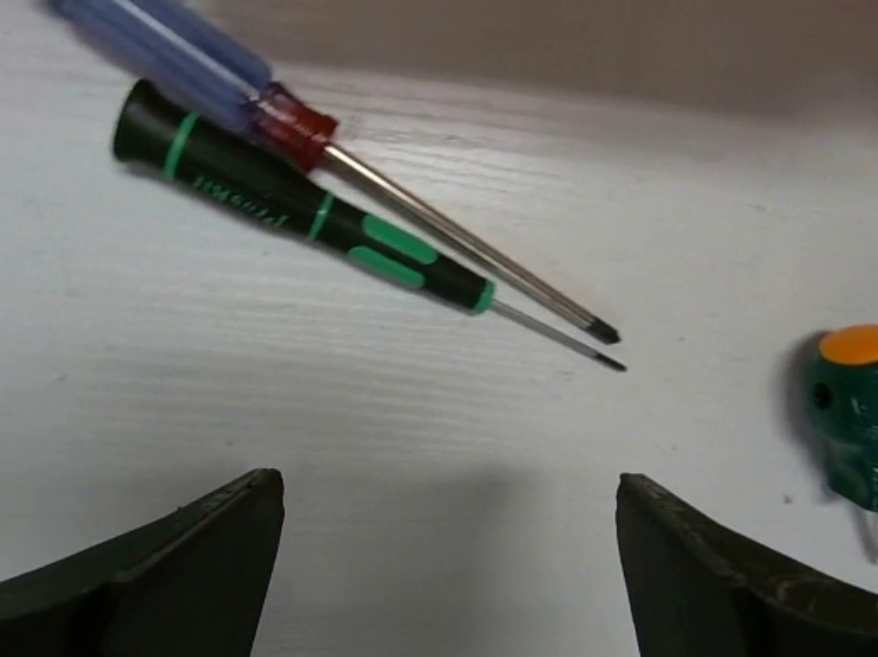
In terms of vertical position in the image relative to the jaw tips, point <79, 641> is further down.
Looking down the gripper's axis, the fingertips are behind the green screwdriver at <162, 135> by 6.0cm.
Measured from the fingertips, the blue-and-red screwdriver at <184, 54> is 11.4cm away.
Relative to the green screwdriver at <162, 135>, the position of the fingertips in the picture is lower.
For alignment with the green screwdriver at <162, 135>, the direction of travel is left.
